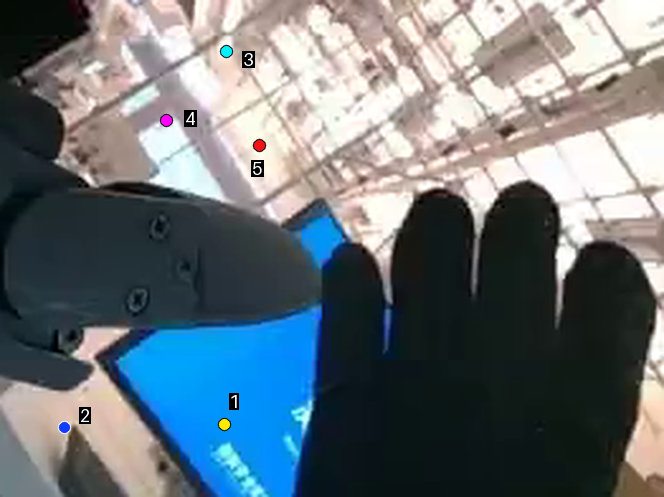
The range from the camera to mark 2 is 1.25 m.
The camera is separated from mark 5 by 5.37 m.
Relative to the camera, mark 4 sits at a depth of 5.04 m.
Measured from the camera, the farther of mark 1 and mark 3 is mark 3.
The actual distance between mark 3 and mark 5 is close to 0.55 m.
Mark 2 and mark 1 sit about 0.20 m from each other.
